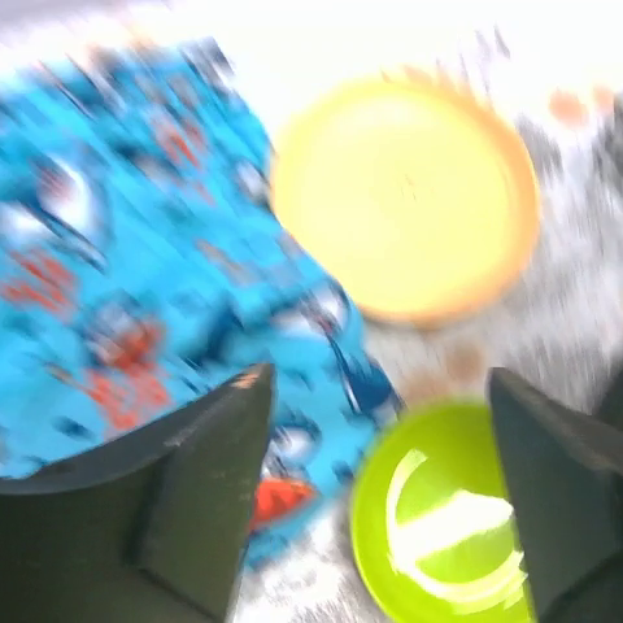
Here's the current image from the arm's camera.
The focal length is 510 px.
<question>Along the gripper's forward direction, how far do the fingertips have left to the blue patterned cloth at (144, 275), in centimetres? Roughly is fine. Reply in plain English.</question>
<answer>To be level with the blue patterned cloth at (144, 275), the gripper must still advance 14 centimetres.</answer>
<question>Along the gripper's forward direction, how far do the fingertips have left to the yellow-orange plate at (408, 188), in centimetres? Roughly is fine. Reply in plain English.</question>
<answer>To be level with the yellow-orange plate at (408, 188), the gripper must still advance 25 centimetres.</answer>
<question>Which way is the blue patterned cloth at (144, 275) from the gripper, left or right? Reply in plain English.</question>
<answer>Horizontally, the blue patterned cloth at (144, 275) is offset from the gripper to the left.</answer>
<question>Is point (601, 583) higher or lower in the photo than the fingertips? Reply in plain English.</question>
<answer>In the photo, point (601, 583) appears lower than the fingertips.</answer>
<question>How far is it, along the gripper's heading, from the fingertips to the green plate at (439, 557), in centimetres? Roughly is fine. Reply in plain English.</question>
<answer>Along the gripper's pointing direction, the green plate at (439, 557) lies ahead of the fingertips by 1 centimetre.</answer>
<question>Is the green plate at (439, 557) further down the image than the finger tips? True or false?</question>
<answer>True.</answer>
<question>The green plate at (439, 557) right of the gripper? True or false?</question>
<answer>True</answer>
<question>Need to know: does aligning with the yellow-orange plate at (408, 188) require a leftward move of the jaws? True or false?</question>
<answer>False</answer>
